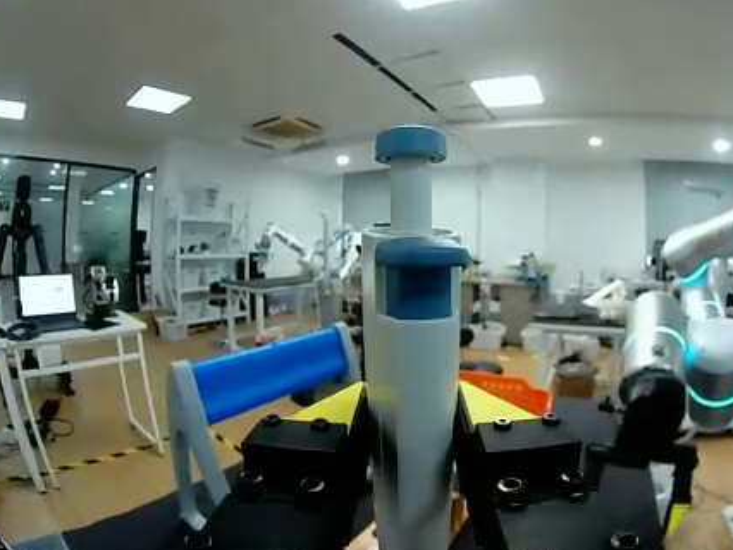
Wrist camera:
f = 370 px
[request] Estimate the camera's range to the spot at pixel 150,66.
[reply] Maybe 2.4 meters.
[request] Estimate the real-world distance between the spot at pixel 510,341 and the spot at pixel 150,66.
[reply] 4.6 meters
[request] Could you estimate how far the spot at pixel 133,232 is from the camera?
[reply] Depth: 5.0 meters.
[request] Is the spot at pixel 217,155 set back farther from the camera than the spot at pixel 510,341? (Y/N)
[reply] Y
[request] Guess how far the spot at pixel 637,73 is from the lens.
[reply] Around 2.0 meters.
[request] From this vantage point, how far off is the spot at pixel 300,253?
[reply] That's 3.2 meters.
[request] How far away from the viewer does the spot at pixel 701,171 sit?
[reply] Depth: 3.5 meters.
